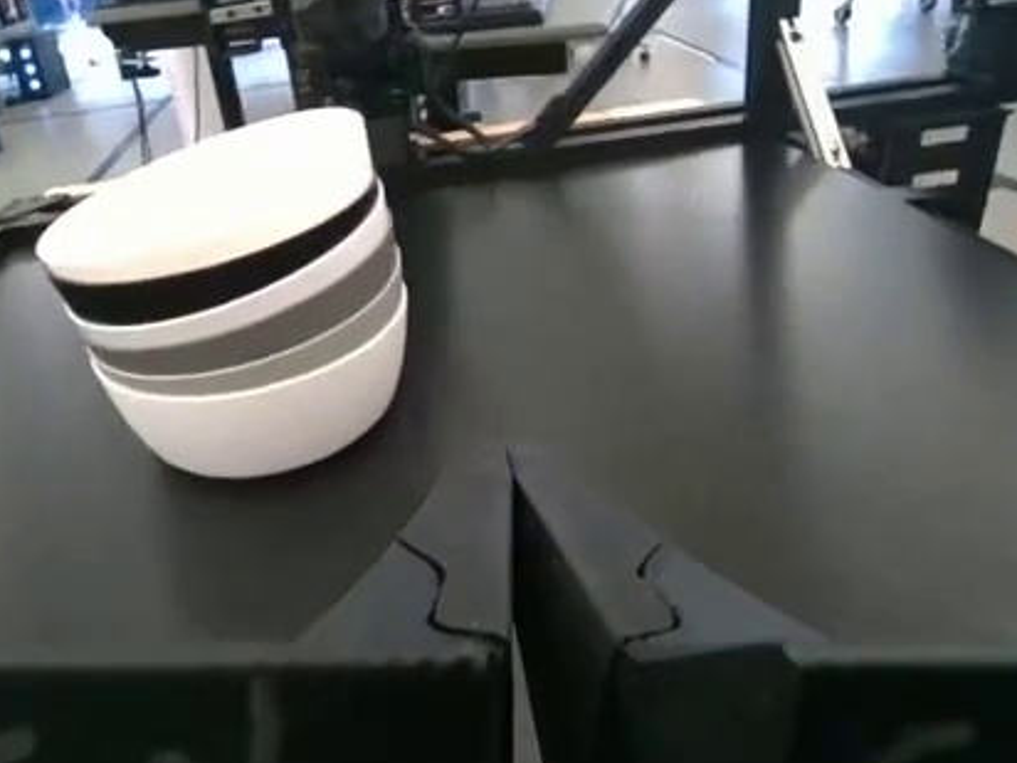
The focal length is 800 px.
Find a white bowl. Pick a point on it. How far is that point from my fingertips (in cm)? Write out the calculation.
Where the fingertips would meet: at (507, 483), depth ≈ 11.0 cm
White bowl: at (255, 433), depth ≈ 35.9 cm
Forward = object depth - fingertip depth = 35.9 - 11.0 = 24.9 cm
Right of the fingertips ≈ -9.0 cm
Down from the fingertips ≈ 2.1 cm
Straight-line distance = sqrt(forward^2 + right^2 + down^2) = sqrt(24.9^2 + (-9.0)^2 + 2.1^2) = 26.6 cm
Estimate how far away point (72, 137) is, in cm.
513.4
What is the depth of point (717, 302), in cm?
49.0
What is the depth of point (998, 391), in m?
0.382
